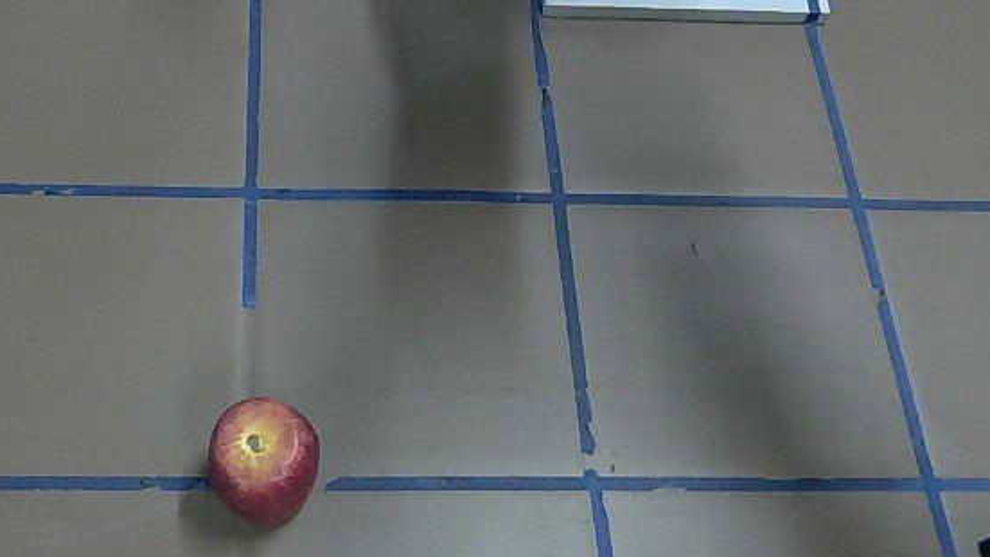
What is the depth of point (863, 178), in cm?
100.4
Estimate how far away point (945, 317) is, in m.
0.941
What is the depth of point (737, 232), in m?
0.979
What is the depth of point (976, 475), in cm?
87.9
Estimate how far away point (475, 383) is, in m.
0.899
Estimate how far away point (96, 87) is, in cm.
101.6
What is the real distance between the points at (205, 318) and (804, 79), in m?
0.543
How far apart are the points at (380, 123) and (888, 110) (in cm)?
42.4
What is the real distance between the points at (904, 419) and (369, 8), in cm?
53.7
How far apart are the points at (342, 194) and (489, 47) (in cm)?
19.4
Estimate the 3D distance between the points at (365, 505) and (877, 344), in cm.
40.7
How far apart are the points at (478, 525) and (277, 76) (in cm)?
41.0
